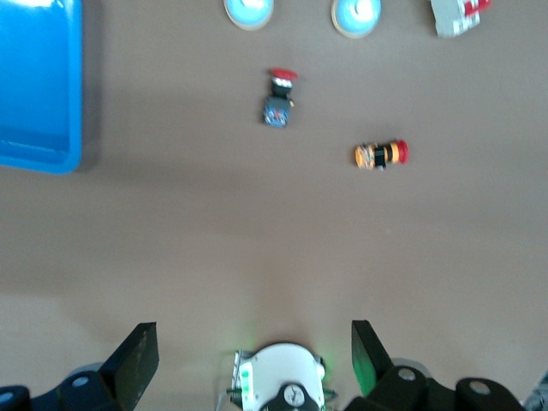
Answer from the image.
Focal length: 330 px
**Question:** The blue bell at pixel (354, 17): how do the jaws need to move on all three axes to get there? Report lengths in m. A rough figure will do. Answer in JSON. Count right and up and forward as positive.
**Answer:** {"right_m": 0.12, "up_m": 0.27, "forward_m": 0.30}

